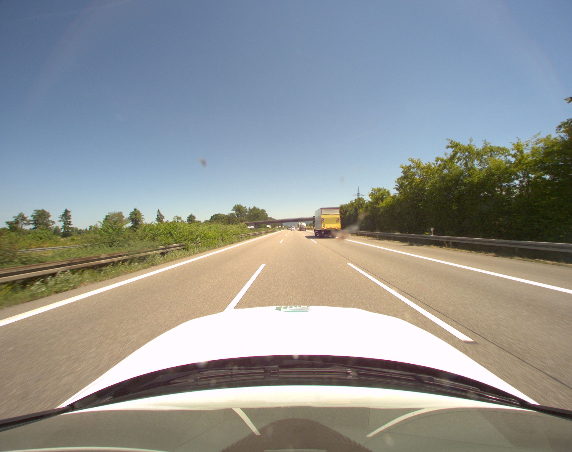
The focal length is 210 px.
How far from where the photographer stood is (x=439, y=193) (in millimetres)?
17432

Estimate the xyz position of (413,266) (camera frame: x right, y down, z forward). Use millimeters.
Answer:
(4519, 1496, 7803)

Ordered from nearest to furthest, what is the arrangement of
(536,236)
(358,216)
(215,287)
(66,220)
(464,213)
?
1. (215,287)
2. (536,236)
3. (464,213)
4. (358,216)
5. (66,220)

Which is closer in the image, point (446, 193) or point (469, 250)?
point (469, 250)

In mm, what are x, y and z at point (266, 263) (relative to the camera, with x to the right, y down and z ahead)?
(-983, 1595, 9002)

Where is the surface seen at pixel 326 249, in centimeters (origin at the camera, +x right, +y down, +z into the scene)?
(235, 160, 1394)

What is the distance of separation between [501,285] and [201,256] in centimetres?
1169

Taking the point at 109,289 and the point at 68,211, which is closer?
the point at 109,289

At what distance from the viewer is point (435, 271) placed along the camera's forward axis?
6.91 m

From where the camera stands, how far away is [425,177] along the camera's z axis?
21.2 meters

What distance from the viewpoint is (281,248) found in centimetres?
1531

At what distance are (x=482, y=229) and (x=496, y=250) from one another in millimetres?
2225

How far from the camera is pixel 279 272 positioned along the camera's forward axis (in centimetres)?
704

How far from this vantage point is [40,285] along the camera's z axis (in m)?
5.56

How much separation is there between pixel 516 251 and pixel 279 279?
13667 mm

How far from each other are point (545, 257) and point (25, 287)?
742 inches

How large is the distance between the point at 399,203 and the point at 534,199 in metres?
14.2

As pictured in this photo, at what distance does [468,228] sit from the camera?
15678mm

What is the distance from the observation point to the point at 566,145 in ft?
31.9

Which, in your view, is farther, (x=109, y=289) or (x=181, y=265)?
(x=181, y=265)

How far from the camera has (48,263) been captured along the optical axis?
5.51m

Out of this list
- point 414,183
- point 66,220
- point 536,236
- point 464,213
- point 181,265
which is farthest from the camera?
point 66,220

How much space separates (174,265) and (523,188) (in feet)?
61.2
